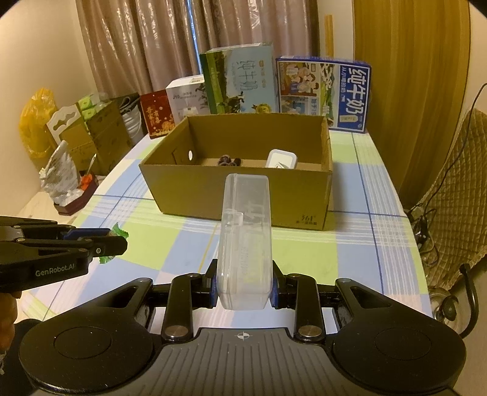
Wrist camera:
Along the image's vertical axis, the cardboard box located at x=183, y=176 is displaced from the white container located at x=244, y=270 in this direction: up.
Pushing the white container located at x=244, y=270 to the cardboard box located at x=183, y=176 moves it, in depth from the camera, farther
